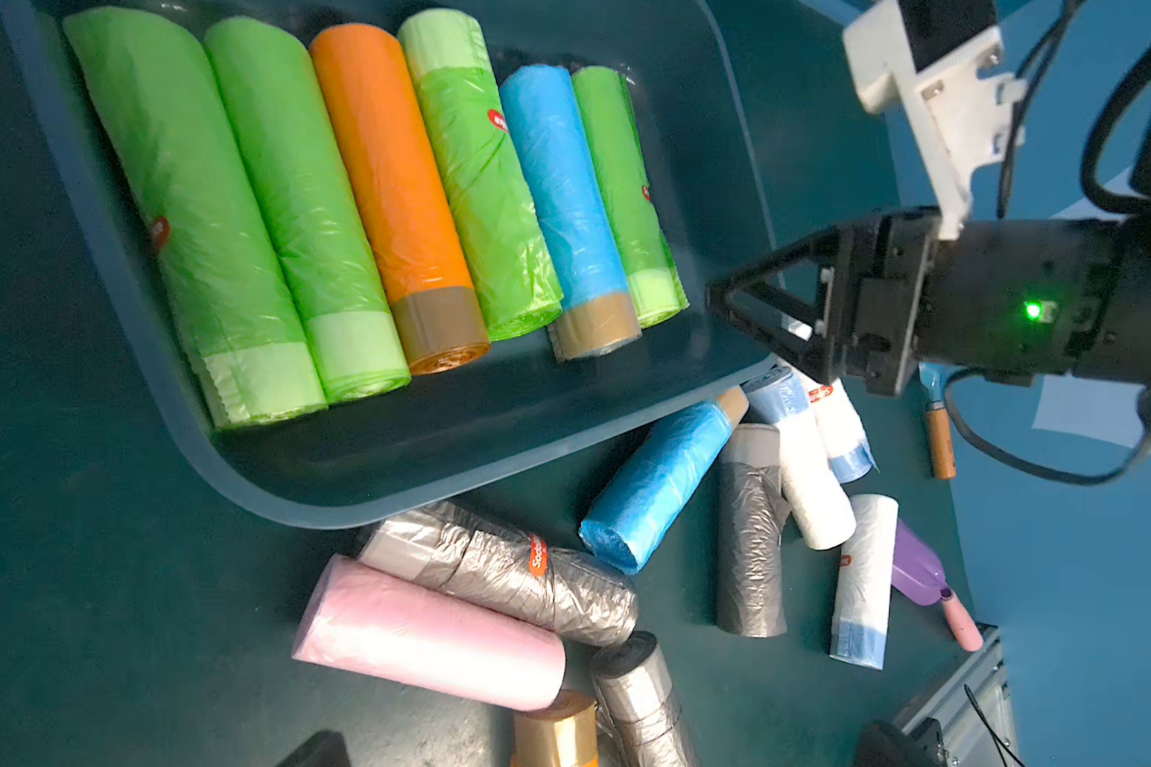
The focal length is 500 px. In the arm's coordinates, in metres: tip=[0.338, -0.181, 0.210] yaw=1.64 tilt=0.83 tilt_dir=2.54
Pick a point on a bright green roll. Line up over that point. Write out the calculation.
Bright green roll: at (490, 200)
Spot straight below the gripper: (399, 615)
Offset right in the picture ~ 0.028 m
Offset up in the picture ~ 0.188 m
Picture right, in the arm's axes = (cos(yaw), sin(yaw)) = (cos(1.64), sin(1.64)) = (-0.069, 0.998)
Picture up, in the arm's axes = (-sin(yaw), cos(yaw)) = (-0.998, -0.069)
Move = offset right * picture right + offset up * picture up = 0.028 * (-0.069, 0.998) + 0.188 * (-0.998, -0.069) = (-0.190, 0.015) m
Target = tip + move = (0.338, -0.181) + (-0.190, 0.015) = (0.148, -0.166) m
Distance to move = sqrt((-0.190)**2 + 0.015**2) = 0.191 m
Already lined up (within 0.02 m)? 0.191 >= 0.02, so no
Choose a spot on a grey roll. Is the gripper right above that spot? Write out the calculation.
Grey roll: at (436, 544)
Spot straight below the gripper: (399, 615)
Offset right in the picture ~ 0.013 m
Offset up in the picture ~ 0.029 m
Picture right, in the arm's axes = (cos(yaw), sin(yaw)) = (cos(1.64), sin(1.64)) = (-0.069, 0.998)
Picture up, in the arm's axes = (-sin(yaw), cos(yaw)) = (-0.998, -0.069)
Move = offset right * picture right + offset up * picture up = 0.013 * (-0.069, 0.998) + 0.029 * (-0.998, -0.069) = (-0.030, 0.011) m
Target = tip + move = (0.338, -0.181) + (-0.030, 0.011) = (0.308, -0.170) m
Distance to move = sqrt((-0.030)**2 + 0.011**2) = 0.032 m
Lined up (within 0.02 m)? 0.032 >= 0.02, so no
